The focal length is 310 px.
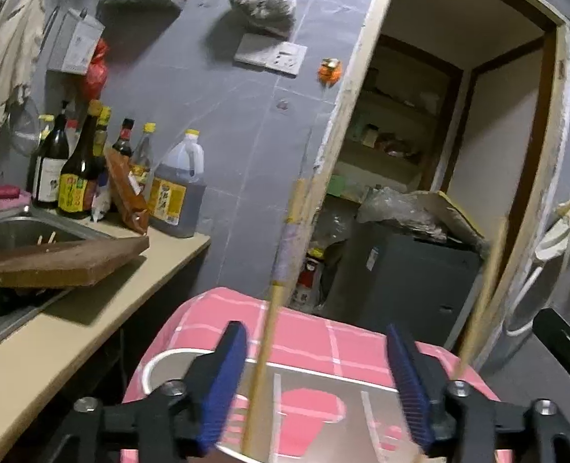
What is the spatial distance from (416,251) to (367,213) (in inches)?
12.32

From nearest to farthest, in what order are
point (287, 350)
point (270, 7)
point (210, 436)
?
point (210, 436) < point (287, 350) < point (270, 7)

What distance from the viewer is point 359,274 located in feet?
4.537

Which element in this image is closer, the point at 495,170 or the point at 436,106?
the point at 495,170

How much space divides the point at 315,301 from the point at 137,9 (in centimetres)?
173.3

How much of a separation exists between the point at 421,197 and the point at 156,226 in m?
1.114

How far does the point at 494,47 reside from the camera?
135.6 cm

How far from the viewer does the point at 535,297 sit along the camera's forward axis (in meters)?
0.774

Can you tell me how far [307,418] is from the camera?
0.272m

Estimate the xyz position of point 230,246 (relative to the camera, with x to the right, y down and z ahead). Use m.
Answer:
(-0.146, 0.039, 0.823)

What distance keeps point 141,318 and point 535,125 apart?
1517 millimetres

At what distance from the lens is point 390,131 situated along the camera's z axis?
2.013 meters

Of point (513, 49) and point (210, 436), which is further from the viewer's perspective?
point (513, 49)

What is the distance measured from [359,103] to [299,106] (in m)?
1.437

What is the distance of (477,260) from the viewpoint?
122.2 centimetres

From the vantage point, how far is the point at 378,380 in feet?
1.183

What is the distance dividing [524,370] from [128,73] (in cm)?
155.5

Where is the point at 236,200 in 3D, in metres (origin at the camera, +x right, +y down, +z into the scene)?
(-0.127, -0.080, 0.800)

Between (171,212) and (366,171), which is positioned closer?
(171,212)

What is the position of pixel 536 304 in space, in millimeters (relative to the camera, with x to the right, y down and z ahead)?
(834, 233, 765)

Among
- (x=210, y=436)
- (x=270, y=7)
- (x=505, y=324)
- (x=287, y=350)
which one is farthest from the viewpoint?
(x=505, y=324)

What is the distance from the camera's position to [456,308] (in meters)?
1.252

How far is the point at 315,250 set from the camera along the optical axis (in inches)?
79.27
